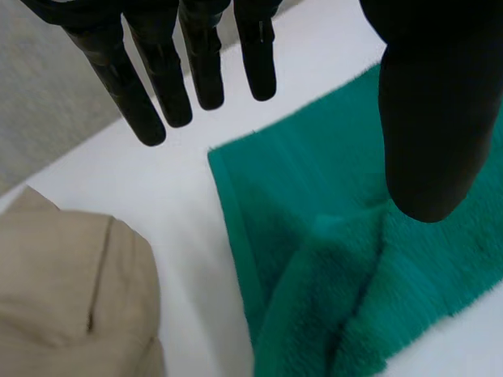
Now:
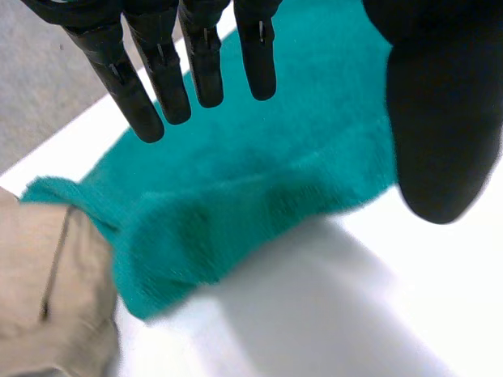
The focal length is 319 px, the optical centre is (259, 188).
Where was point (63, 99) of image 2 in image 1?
[95, 106]
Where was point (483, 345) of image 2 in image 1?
out of view
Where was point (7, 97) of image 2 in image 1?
[43, 102]
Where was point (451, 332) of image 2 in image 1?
out of view
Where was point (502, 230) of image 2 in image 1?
out of view
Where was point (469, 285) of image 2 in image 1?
out of view
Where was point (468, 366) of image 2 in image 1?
out of view
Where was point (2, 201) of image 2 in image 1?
[38, 205]
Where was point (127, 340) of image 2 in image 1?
[174, 358]
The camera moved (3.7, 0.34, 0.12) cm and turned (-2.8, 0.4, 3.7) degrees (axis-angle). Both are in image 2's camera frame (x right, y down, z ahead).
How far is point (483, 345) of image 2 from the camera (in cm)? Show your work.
In image 1: out of view, so can't triangulate
Depth ≈ 13.8 cm
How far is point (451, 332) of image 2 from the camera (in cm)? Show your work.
In image 1: out of view, so can't triangulate
Depth ≈ 14.4 cm
